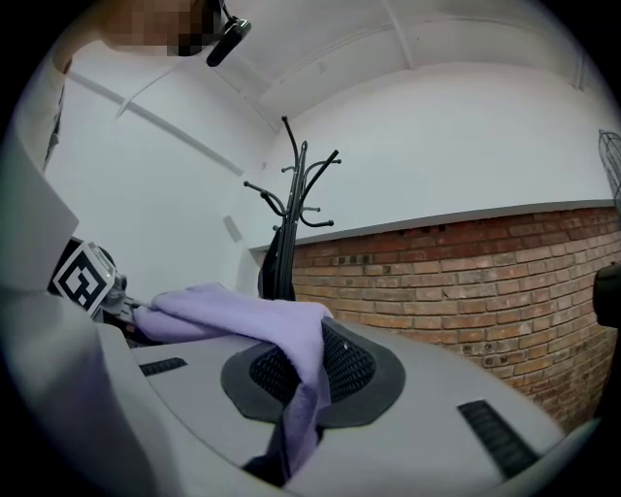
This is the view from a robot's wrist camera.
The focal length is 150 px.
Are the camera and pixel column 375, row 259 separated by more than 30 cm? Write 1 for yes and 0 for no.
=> 1
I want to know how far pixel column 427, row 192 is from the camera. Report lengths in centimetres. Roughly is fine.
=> About 48 cm.
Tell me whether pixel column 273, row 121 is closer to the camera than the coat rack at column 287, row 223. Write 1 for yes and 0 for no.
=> 0
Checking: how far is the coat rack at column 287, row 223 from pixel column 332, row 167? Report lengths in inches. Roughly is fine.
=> Roughly 23 in in a straight line.
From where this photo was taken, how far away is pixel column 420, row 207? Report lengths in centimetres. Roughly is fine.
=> Its depth is about 49 cm.
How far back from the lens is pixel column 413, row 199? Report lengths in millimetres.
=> 509 mm, roughly.
